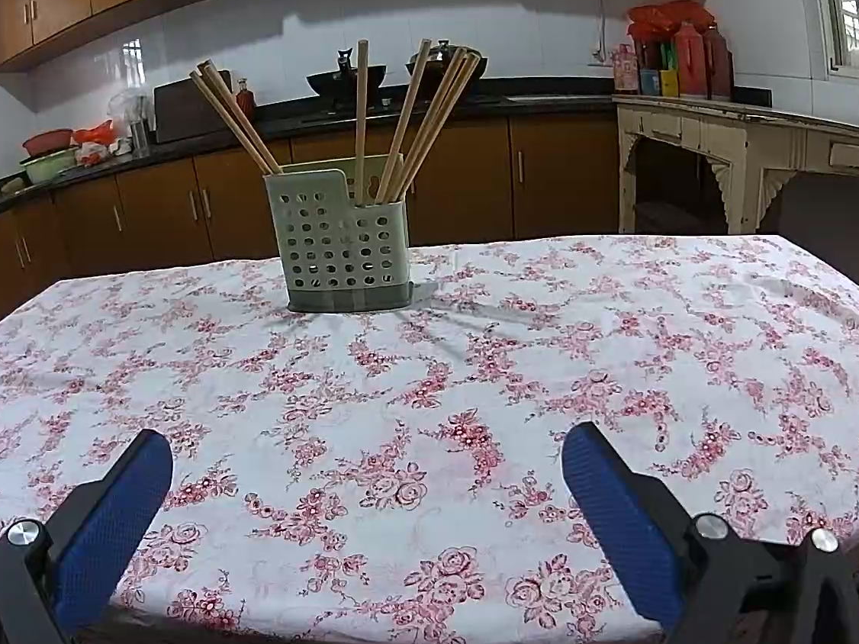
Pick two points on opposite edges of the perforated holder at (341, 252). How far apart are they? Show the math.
Actual size ≈ 12.9 cm
Opposite edges: (277, 244), (407, 228)
Size in the image = √((407 - 277)² + (244 - 228)²) = 131 px
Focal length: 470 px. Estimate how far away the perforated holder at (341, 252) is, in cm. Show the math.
Depth = focal length × actual size / size in the image = 470 × 12.9 / 131 = 46.3 cm
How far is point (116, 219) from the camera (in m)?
1.751
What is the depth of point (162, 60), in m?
2.010
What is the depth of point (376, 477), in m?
0.264
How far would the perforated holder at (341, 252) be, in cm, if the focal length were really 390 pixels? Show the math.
Depth = focal length × actual size / size in the image = 390 × 12.9 / 131 = 38.4 cm
